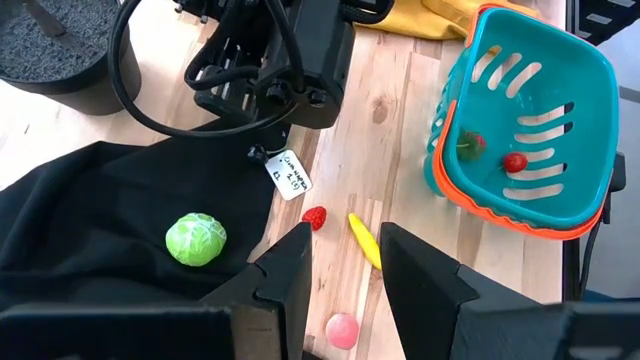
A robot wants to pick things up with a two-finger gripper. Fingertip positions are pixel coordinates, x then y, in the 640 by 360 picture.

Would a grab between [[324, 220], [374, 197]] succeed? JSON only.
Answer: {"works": false, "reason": "slips"}

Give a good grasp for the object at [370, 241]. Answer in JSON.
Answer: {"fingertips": [[347, 245], [376, 230]]}

